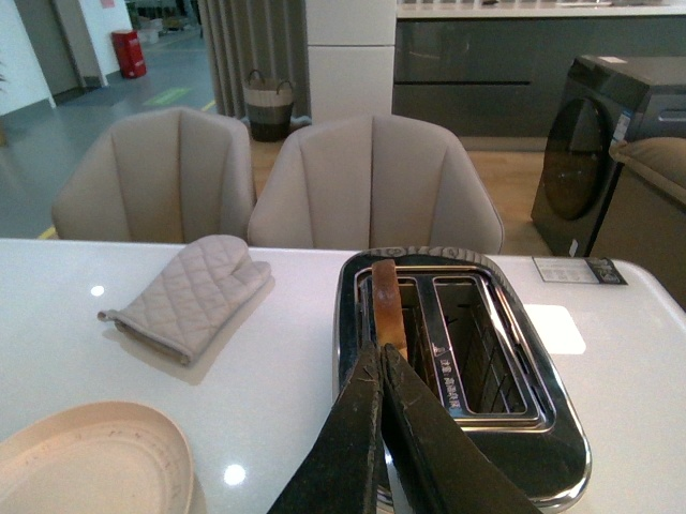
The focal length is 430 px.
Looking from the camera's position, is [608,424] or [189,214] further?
[189,214]

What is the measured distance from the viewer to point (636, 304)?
2.138ft

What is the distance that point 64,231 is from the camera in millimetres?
912

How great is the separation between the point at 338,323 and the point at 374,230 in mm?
608

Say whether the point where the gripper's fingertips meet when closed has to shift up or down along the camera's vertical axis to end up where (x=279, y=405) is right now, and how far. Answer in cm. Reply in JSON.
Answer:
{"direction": "down", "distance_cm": 14.4}

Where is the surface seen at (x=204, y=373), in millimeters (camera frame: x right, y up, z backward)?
(-174, -140, -534)

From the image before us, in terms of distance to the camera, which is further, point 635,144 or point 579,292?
point 635,144

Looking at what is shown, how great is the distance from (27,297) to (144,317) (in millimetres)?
250

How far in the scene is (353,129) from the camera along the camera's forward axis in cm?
88.7

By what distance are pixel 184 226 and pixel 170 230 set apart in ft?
0.12

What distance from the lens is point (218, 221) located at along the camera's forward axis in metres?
0.96

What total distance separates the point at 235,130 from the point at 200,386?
581 millimetres

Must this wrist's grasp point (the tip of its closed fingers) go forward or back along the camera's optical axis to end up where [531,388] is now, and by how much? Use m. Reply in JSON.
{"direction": "forward", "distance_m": 0.182}

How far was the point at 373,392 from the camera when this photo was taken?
0.08 metres

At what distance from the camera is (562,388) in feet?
0.92

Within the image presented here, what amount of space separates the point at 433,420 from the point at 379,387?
0.042 feet

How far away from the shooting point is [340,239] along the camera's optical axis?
0.92m

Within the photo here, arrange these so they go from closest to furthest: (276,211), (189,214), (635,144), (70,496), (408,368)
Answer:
(408,368) → (70,496) → (276,211) → (189,214) → (635,144)

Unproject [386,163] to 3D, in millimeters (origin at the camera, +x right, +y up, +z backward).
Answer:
(91, 207, -896)

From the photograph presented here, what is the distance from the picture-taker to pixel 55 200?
90.7 cm

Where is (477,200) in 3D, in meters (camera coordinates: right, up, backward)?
(0.262, 0.120, -0.832)

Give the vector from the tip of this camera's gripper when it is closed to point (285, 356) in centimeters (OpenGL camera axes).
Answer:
(-8.3, -10.1, -45.9)

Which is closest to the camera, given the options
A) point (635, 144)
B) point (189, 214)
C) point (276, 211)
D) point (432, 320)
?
point (432, 320)

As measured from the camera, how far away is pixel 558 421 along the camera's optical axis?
258 mm

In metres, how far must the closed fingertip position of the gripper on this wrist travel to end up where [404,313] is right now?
0.30

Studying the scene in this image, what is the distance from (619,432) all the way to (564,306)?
21.7 centimetres

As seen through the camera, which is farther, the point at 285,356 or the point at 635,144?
the point at 635,144
